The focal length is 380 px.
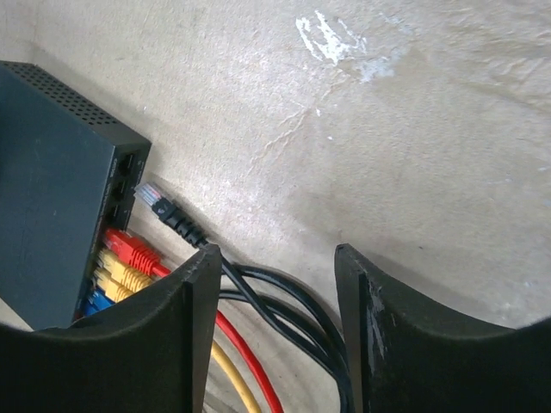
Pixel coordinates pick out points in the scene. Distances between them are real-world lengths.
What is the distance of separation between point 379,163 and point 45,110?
0.174 metres

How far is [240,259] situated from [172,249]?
4.5 cm

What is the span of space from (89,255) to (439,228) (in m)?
0.181

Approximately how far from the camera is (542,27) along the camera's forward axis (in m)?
0.120

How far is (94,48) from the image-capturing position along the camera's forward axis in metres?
0.205

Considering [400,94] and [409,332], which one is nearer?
[409,332]

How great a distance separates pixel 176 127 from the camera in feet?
0.633

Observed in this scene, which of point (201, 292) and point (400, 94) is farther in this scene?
point (400, 94)

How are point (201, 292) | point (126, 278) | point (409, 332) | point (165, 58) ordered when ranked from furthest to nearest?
point (126, 278) > point (165, 58) > point (201, 292) > point (409, 332)

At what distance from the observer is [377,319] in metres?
0.087

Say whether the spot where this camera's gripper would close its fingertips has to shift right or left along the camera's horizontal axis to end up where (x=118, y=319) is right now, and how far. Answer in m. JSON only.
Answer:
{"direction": "left", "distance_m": 0.032}

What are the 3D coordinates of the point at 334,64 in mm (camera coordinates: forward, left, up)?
(151, -24, 57)

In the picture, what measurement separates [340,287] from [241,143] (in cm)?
8.2

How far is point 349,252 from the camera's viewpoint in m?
0.131

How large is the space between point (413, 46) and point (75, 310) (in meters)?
0.231

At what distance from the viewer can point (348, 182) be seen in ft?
0.524

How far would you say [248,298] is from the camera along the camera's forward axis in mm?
185

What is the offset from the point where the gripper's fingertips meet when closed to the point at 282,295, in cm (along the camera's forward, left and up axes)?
(4.0, -0.3, -1.7)

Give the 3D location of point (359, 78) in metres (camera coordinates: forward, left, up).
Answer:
(0.148, -0.033, 0.051)

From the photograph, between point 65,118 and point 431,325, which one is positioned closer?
point 431,325

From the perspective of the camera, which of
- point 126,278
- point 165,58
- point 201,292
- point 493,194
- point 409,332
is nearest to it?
point 409,332

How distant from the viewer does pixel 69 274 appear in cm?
22.0

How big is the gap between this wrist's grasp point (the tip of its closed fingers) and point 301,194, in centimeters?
4.2

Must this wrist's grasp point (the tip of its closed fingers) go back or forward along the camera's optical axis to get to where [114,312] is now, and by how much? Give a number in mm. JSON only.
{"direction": "back", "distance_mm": 66}

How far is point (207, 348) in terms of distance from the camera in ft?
0.398

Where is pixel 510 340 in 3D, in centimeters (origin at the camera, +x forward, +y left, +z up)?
(4.0, -2.6, -1.5)

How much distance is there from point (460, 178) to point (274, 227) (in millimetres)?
84
